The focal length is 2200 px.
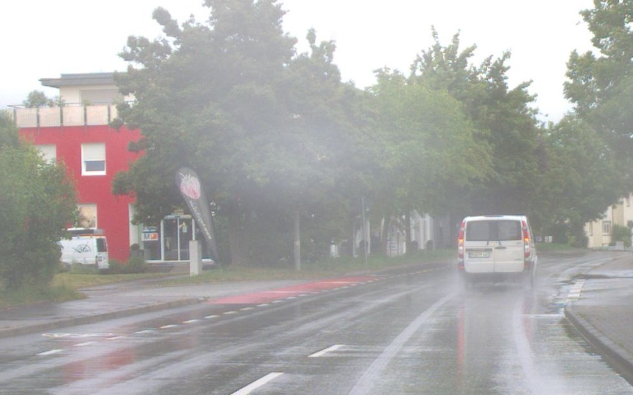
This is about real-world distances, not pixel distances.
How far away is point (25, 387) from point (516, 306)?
1777 centimetres

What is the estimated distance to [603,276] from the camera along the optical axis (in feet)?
101

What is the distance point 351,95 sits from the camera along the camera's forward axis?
6958cm

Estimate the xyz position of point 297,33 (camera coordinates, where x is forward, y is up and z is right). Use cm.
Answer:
(6828, 506, -58)

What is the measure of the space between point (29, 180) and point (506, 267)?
1782cm

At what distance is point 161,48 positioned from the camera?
232 feet

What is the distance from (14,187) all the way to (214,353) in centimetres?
2962

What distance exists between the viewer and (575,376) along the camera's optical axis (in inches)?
1214

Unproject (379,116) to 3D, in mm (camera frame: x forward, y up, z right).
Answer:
(74463, 2718, 2156)

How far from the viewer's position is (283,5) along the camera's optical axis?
6786cm

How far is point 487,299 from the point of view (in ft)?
175

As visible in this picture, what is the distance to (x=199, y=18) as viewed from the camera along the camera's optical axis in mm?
69587

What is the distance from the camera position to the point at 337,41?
75.2 metres

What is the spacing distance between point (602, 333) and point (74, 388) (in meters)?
15.0

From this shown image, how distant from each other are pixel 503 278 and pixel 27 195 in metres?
17.9

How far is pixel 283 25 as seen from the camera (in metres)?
68.8

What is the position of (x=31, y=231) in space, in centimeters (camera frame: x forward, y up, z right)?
(3992, -61, -514)

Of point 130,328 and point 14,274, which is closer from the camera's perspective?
point 130,328

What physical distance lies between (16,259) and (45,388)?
2.90 meters
